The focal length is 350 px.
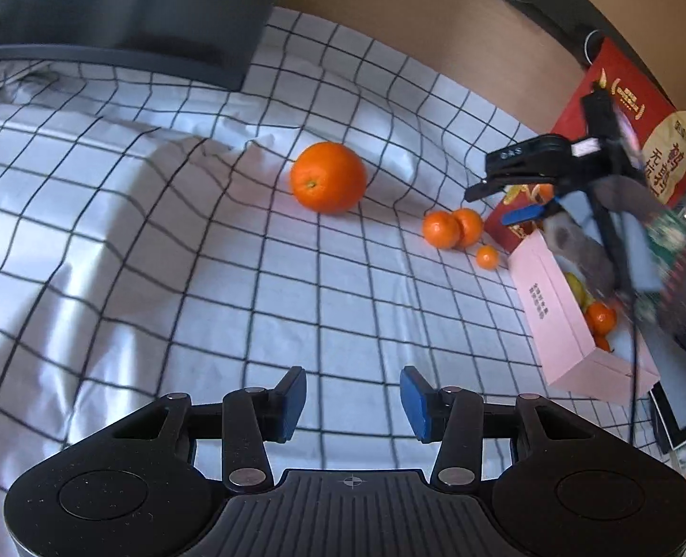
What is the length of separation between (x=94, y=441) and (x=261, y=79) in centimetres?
37.6

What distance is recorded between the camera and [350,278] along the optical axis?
0.294 metres

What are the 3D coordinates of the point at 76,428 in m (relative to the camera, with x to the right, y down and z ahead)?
(-0.133, 0.073, 0.128)

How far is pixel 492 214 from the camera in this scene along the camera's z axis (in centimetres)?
47.1

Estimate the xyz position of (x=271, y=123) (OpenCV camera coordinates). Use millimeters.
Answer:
(-76, -165, 350)

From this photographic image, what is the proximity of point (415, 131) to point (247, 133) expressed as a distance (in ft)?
0.650

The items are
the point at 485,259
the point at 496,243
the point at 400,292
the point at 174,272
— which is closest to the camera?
the point at 174,272

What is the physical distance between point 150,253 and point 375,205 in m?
0.258

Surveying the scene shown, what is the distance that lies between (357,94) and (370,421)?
32.9 cm

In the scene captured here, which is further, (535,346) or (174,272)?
(535,346)

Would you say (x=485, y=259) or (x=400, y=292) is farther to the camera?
(x=485, y=259)

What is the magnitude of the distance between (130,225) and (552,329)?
0.391 metres

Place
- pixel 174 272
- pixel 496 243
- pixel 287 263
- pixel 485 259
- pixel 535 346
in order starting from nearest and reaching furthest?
pixel 174 272
pixel 287 263
pixel 535 346
pixel 485 259
pixel 496 243

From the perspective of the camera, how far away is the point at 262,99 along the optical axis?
0.344 metres

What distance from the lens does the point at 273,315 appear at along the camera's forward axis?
236 millimetres

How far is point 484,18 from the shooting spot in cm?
32.7

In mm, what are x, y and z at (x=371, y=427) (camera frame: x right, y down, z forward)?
(17, 92, 206)

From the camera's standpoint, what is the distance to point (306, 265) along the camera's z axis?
283 millimetres

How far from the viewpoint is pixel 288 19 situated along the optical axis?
0.323 metres

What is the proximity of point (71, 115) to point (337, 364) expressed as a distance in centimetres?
29.7

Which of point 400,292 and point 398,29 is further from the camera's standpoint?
point 398,29

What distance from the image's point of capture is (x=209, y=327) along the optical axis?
0.208 meters

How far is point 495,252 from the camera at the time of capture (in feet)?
1.305
